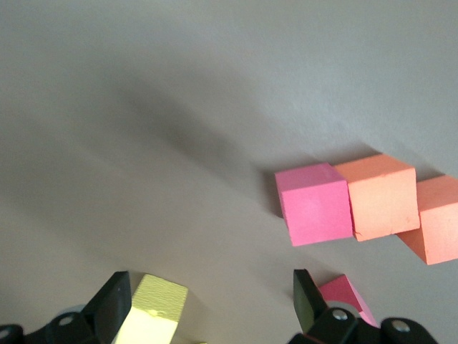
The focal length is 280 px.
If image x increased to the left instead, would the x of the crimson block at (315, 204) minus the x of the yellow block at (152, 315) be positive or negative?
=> negative
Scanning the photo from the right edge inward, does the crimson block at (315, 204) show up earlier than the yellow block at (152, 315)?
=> yes
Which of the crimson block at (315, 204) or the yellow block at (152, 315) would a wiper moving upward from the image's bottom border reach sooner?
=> the yellow block
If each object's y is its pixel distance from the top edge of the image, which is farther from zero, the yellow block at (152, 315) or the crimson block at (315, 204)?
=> the yellow block
